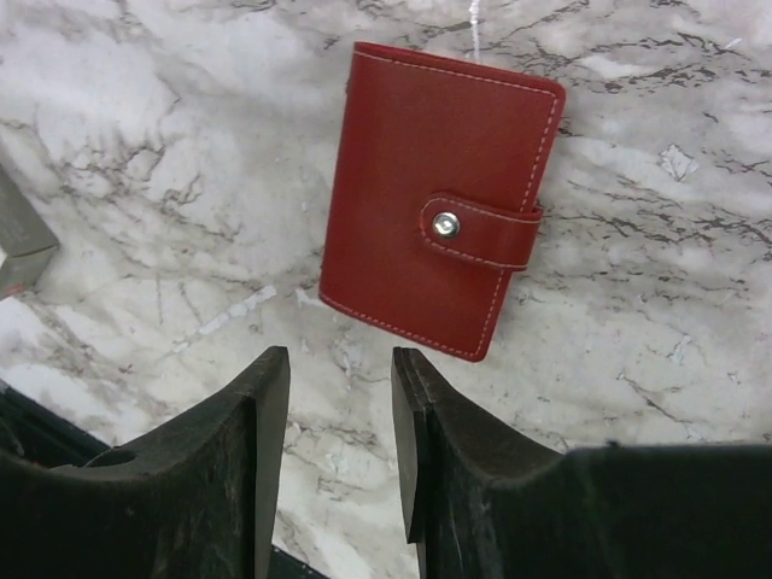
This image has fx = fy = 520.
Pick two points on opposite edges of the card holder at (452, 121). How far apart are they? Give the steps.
True size ≈ 7.7 cm
Edges: (334, 184), (538, 224)
Apparent size = √((538 - 334)² + (224 - 184)²) = 208 px
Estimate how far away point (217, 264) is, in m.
0.27
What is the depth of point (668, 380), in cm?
19.0
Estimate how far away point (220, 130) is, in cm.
23.8
